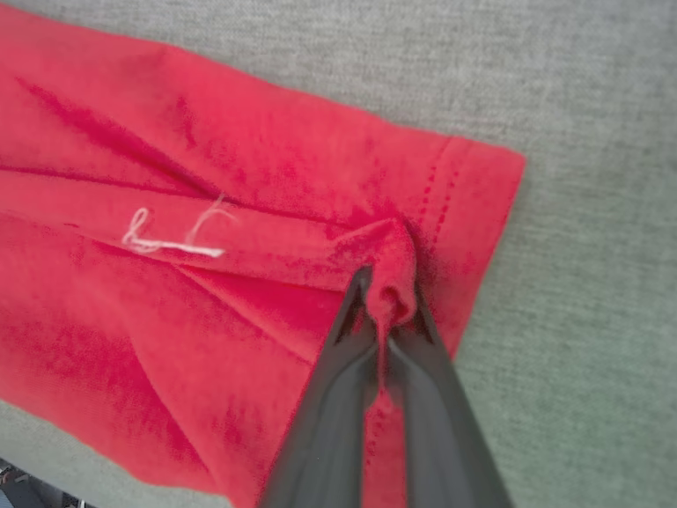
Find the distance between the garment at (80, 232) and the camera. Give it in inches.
5.1 inches
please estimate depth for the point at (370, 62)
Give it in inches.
4.2 inches
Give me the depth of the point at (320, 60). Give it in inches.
4.4 inches
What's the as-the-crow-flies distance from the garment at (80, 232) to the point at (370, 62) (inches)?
3.7 inches
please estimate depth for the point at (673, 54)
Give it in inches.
3.4 inches
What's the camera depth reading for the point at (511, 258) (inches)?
3.9 inches
